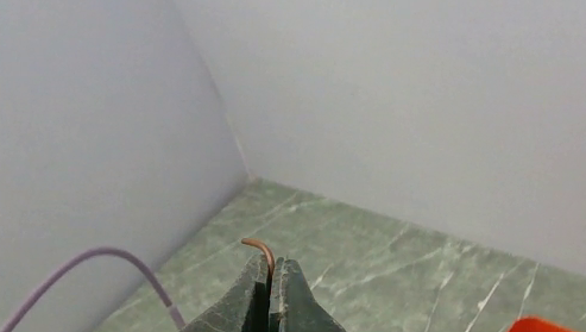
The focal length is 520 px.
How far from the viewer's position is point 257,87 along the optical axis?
0.844 metres

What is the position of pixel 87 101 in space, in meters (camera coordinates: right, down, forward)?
(-0.301, -0.093, 0.765)

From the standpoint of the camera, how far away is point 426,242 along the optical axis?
29.07 inches

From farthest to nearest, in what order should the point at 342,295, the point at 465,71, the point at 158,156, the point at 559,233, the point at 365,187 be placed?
the point at 158,156
the point at 365,187
the point at 342,295
the point at 559,233
the point at 465,71

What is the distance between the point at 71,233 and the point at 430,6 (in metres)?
0.596

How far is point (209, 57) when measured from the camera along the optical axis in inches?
34.84

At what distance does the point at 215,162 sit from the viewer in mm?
962

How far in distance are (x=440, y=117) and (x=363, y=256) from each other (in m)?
0.241

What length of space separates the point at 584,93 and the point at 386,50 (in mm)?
222

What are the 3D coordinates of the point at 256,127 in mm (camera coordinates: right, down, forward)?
(-65, -66, 919)

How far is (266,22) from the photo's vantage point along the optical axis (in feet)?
2.421

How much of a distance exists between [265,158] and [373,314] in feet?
1.292

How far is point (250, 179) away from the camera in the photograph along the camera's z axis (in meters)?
1.026

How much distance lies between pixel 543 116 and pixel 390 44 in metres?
0.189

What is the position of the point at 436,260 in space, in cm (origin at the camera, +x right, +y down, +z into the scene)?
(19.9, 13.0, 70.5)

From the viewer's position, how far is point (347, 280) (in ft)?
2.380

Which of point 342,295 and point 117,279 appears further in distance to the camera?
point 117,279

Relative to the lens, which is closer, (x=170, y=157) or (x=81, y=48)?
(x=81, y=48)

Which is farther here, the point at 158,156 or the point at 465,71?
the point at 158,156

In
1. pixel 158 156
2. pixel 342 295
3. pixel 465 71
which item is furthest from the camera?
pixel 158 156

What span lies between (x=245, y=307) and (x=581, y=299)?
0.615 metres

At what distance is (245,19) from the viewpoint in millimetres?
765

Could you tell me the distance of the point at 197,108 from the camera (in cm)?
91.5
